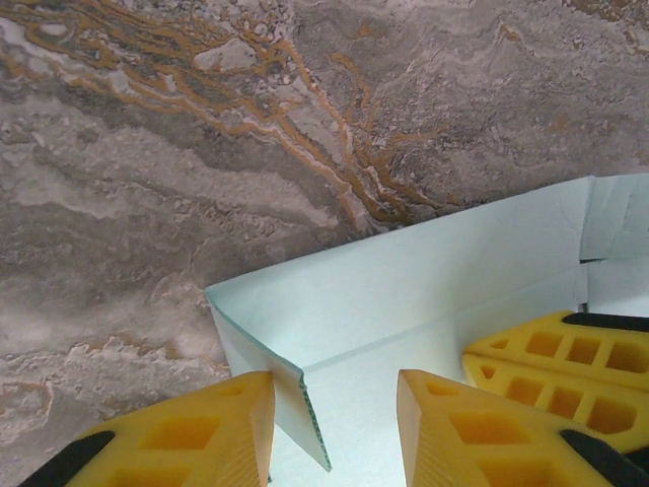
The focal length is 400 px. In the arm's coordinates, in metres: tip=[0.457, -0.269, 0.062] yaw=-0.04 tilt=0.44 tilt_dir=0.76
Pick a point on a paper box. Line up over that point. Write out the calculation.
Paper box: at (337, 319)
Where the gripper would land: (297, 336)
Gap right in the picture ≈ 0.014 m
Gap up in the picture ≈ 0.005 m
Picture right, in the arm's axes = (cos(yaw), sin(yaw)) = (cos(-0.04), sin(-0.04)) = (0.999, -0.040)
Picture up, in the arm's axes = (-sin(yaw), cos(yaw)) = (0.040, 0.999)
Move = gap right × picture right + gap up × picture up = 0.014 × (0.999, -0.040) + 0.005 × (0.040, 0.999) = (0.014, 0.004) m
New position = tip + move = (0.457, -0.269) + (0.014, 0.004) = (0.471, -0.265) m
Length of the move = √(0.014² + 0.004²) = 0.015 m
Already lined up (within 0.02 m)? 0.015 < 0.02, so yes
